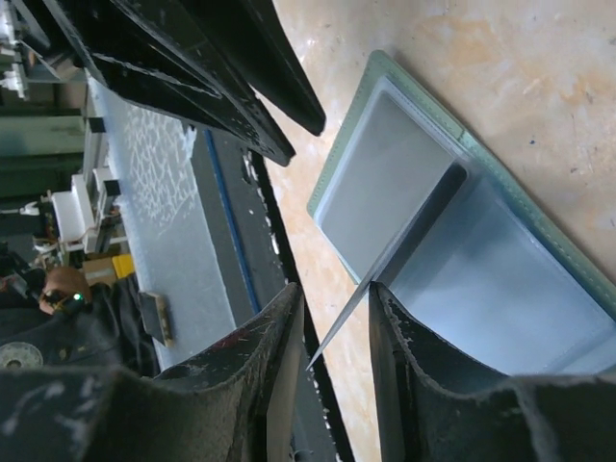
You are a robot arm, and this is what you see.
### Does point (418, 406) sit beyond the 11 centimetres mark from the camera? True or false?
False

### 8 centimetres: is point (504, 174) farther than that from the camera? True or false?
True

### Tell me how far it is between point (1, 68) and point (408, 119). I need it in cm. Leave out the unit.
360

